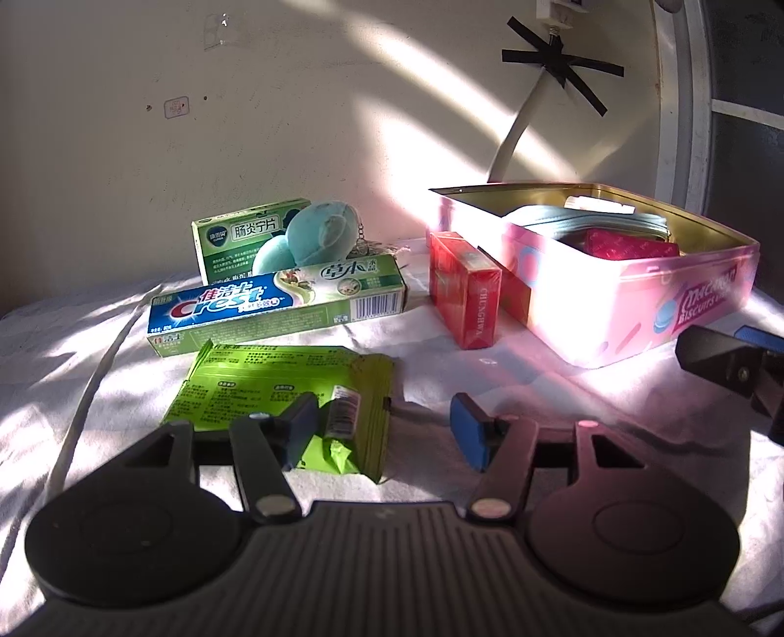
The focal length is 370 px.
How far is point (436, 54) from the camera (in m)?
0.36
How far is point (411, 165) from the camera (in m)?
0.43
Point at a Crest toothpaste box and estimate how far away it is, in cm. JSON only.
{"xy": [287, 302], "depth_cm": 25.0}
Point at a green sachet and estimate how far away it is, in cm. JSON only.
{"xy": [230, 381], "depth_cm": 18.3}
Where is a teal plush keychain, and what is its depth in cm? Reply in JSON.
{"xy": [322, 233], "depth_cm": 27.2}
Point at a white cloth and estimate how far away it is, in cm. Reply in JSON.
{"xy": [126, 412], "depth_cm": 19.2}
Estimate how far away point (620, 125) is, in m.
0.43
